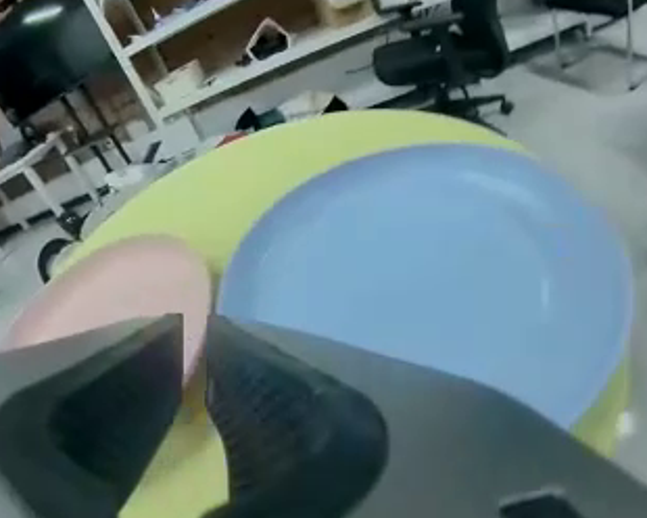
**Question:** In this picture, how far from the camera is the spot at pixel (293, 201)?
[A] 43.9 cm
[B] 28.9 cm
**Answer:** [B]

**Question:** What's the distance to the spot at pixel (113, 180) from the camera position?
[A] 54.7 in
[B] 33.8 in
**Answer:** [A]

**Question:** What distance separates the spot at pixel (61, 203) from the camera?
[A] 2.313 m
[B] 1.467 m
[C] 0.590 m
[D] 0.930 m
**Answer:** [A]

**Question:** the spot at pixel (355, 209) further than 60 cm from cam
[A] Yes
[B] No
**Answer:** [B]

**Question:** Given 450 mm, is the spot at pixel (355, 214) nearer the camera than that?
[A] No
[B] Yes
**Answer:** [B]

